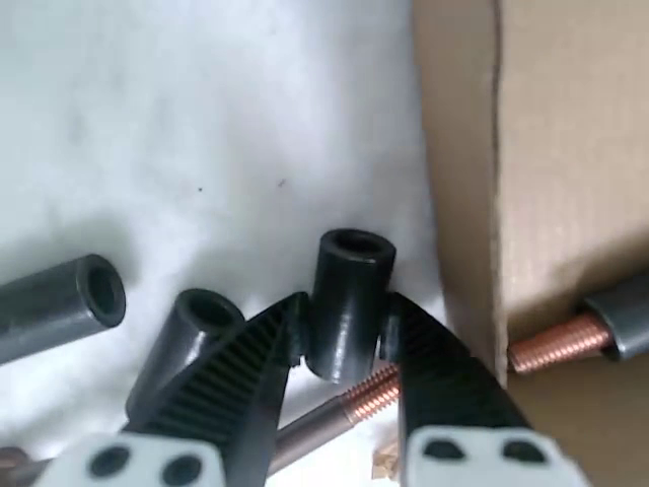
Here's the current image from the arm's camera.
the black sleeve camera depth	5 inches
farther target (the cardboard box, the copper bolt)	The copper bolt
